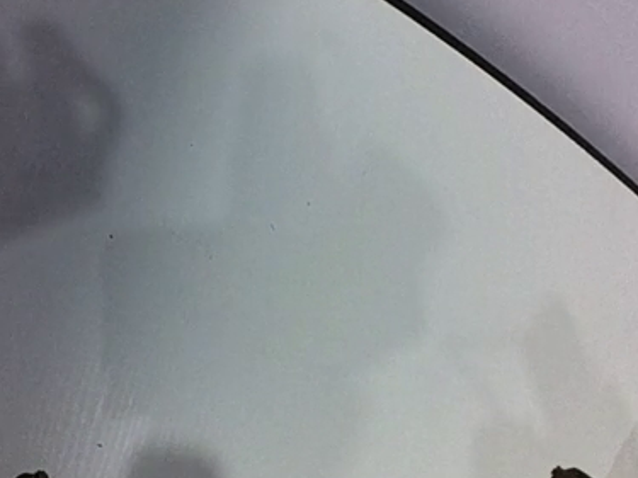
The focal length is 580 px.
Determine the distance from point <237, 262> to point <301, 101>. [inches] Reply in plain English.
It comes to 4.3 in.

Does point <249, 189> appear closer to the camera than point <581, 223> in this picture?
Yes

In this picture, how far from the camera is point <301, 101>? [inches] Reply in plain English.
Looks like 13.0 in.

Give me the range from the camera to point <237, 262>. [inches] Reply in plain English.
It's about 11.0 in away.

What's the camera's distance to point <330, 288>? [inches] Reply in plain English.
I'd estimate 12.0 in.

